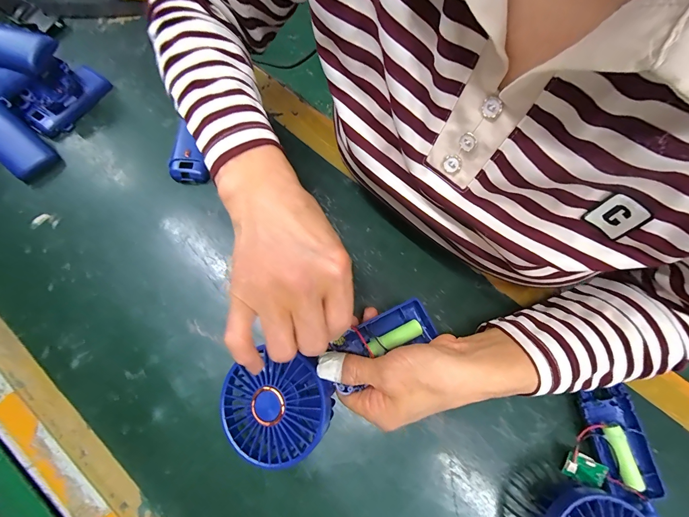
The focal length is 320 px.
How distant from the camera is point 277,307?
18.1 cm

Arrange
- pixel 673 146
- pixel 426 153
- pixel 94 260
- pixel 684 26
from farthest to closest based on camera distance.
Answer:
1. pixel 94 260
2. pixel 426 153
3. pixel 673 146
4. pixel 684 26

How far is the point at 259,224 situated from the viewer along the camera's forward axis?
196 millimetres

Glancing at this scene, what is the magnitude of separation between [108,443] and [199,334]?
4.33 inches

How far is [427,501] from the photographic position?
26.8cm

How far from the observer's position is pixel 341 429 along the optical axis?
0.276 meters

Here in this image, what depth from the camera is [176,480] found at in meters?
0.269

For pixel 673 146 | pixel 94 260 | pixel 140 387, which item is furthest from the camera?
pixel 94 260

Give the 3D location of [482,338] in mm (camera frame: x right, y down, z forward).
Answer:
(103, 60, 239)

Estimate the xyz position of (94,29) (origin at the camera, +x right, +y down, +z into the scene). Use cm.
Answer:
(-32.7, -29.9, 41.9)

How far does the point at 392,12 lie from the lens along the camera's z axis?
0.188 metres

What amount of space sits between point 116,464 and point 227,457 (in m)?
0.091

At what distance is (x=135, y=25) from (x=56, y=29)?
0.100 m

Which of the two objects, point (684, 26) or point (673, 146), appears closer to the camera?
point (684, 26)

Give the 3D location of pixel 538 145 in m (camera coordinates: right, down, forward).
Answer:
(0.112, -0.065, 0.184)

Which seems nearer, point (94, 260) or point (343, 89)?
point (343, 89)

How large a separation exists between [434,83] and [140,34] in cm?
42.7

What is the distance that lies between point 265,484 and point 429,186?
0.276m

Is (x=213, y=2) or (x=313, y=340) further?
(x=213, y=2)

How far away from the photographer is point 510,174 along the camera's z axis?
0.659 ft

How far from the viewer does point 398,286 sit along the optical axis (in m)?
0.317

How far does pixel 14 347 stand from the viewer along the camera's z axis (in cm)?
29.4

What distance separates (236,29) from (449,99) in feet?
0.598
